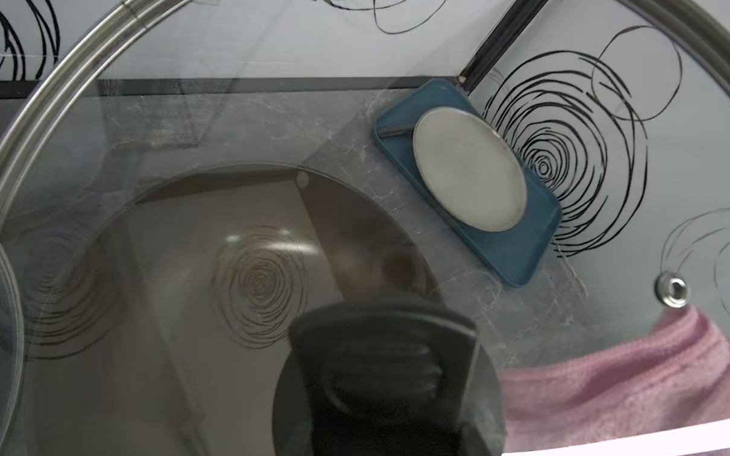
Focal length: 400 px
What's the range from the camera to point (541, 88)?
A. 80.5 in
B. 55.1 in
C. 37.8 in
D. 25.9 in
D.
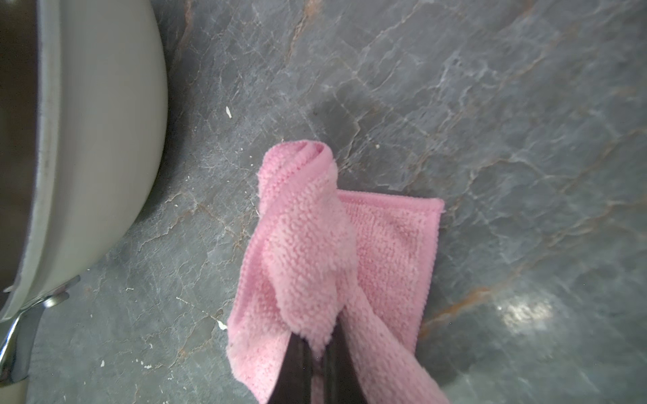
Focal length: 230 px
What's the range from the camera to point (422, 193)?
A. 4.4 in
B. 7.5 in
A.
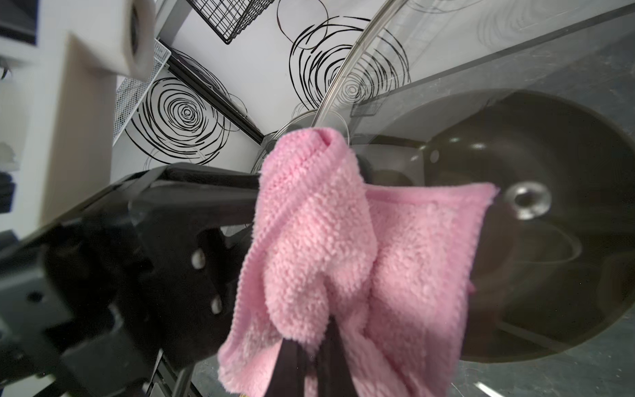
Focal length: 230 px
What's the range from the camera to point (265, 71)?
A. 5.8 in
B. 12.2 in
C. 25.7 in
C.
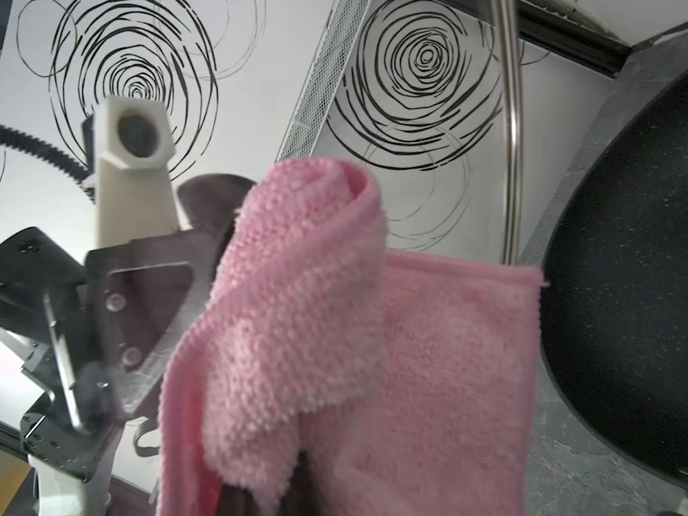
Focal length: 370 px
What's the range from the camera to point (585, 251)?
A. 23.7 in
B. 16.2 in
B.
